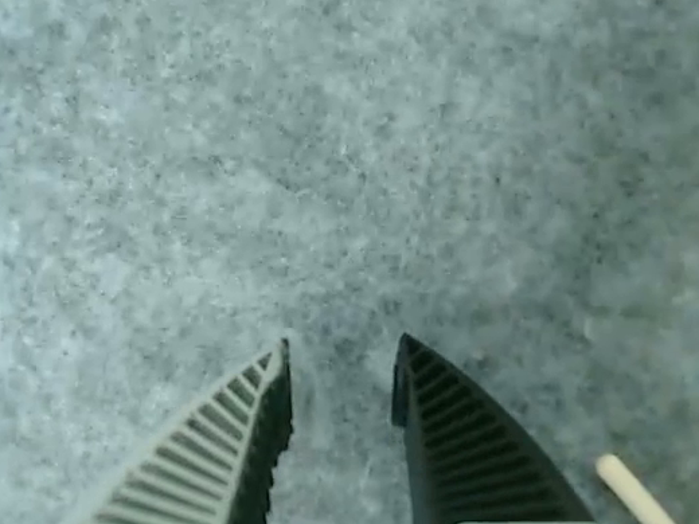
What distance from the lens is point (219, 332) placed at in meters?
0.140

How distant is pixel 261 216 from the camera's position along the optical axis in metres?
0.139

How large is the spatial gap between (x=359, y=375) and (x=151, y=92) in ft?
0.261

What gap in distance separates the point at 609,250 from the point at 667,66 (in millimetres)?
43

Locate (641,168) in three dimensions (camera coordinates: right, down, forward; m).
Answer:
(0.067, -0.021, 0.139)

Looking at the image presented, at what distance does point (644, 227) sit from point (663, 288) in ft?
0.048

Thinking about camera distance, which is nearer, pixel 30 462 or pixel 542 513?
pixel 542 513

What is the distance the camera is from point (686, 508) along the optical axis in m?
0.142

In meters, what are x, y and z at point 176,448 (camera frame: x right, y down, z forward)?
(-0.027, 0.029, 0.095)

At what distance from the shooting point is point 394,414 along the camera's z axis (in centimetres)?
12.4

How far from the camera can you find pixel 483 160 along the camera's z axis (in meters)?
0.139

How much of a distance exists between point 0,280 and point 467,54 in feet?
0.384

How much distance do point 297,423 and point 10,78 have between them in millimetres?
101

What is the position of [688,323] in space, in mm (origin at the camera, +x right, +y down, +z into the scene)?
(79, 14, 140)

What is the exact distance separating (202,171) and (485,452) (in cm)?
8.7

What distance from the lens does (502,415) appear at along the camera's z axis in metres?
0.103

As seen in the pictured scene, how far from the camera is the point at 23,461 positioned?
140 mm

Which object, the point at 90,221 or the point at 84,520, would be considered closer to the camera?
the point at 84,520

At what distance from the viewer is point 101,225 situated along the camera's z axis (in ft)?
0.456

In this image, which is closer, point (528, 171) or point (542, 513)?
point (542, 513)

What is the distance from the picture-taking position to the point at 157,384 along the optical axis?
0.459 feet
